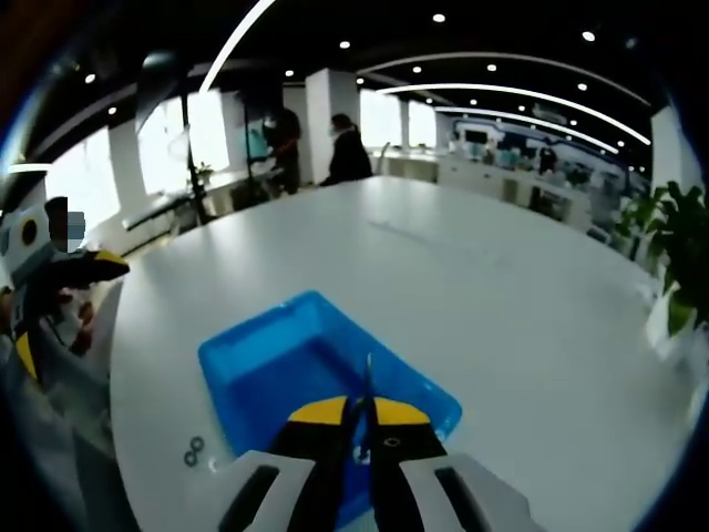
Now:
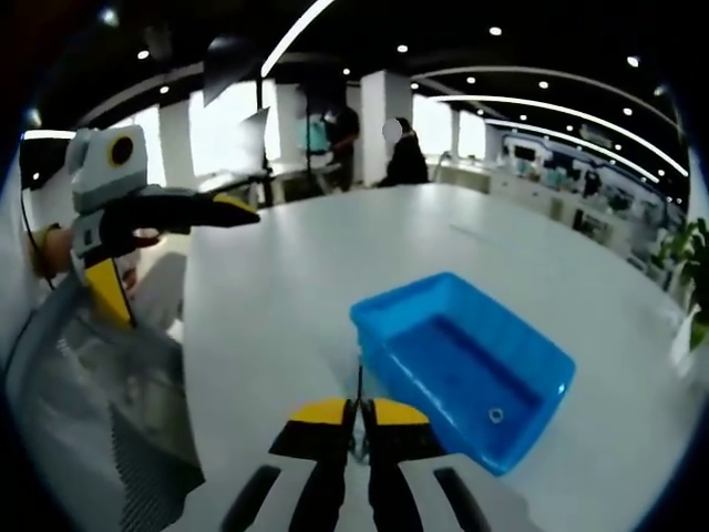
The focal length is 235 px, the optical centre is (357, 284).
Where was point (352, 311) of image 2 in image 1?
[199, 351]
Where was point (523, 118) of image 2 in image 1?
[473, 102]
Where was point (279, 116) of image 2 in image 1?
[225, 125]
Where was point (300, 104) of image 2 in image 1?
[239, 112]
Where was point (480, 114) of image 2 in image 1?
[429, 103]
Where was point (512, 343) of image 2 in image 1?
[382, 374]
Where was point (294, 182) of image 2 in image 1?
[239, 191]
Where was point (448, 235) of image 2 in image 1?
[362, 235]
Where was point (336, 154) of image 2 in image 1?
[278, 159]
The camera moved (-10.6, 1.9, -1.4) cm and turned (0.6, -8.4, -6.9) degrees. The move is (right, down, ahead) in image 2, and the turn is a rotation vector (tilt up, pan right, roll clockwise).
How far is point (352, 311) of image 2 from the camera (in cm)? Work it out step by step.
Same point in image 1: (199, 351)
Lens distortion: too large to triangulate
Estimated depth ~ 18.9 cm
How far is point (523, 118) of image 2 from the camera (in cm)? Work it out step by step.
Same point in image 1: (473, 102)
Lens distortion: too large to triangulate
Estimated depth ~ 353.8 cm
